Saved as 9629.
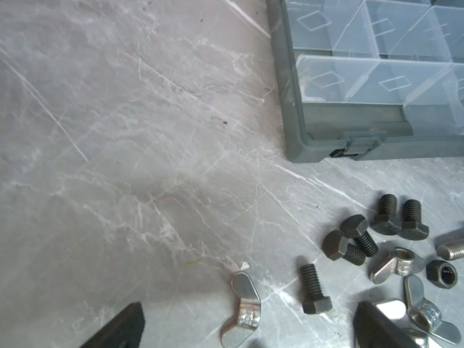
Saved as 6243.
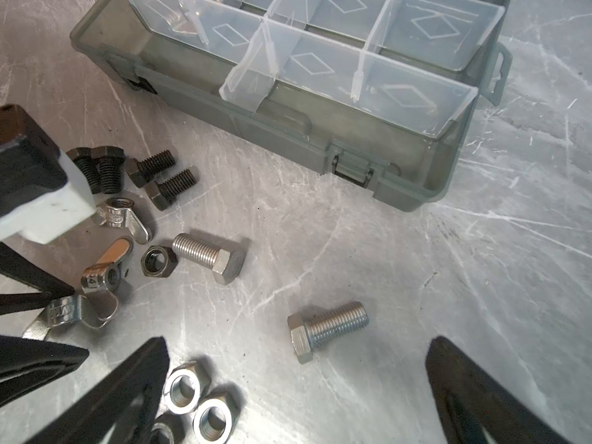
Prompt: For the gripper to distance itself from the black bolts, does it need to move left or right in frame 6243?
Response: right

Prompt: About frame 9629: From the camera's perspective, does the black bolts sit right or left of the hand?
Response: right

